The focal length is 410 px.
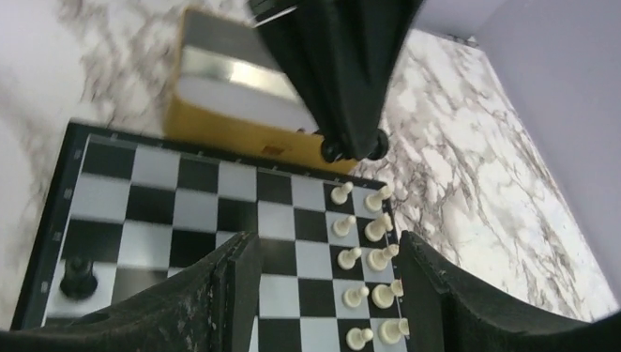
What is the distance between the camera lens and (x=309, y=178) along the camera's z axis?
37.8 cm

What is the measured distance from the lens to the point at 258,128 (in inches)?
13.50

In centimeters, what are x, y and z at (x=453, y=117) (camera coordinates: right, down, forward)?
(20.7, -8.4, 57.4)

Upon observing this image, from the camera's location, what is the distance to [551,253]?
1.691 ft

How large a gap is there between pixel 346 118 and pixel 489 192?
394 millimetres

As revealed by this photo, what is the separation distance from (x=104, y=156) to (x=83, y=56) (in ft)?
0.36

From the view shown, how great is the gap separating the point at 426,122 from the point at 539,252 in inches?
8.90

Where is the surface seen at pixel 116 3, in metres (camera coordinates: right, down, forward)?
(-0.184, -0.165, 0.407)

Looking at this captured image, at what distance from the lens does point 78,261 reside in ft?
0.85

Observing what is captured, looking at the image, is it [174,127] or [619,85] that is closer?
[174,127]

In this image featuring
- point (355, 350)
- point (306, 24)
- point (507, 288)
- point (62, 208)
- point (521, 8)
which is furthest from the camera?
point (521, 8)

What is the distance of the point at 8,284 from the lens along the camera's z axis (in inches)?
10.08

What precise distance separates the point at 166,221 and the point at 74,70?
0.512 ft

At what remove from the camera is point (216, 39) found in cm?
40.7

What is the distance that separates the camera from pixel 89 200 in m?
0.28

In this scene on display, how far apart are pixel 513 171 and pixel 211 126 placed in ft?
1.47

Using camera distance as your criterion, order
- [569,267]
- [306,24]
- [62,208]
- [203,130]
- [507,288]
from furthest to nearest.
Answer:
1. [569,267]
2. [507,288]
3. [203,130]
4. [62,208]
5. [306,24]

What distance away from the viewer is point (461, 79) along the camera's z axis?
0.64m

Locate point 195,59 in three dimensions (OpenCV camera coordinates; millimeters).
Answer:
(-110, -112, 406)

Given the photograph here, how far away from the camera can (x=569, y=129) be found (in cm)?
61.4

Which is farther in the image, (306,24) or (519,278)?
(519,278)

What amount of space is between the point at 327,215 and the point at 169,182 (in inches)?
5.31

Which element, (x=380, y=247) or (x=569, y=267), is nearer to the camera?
(x=380, y=247)
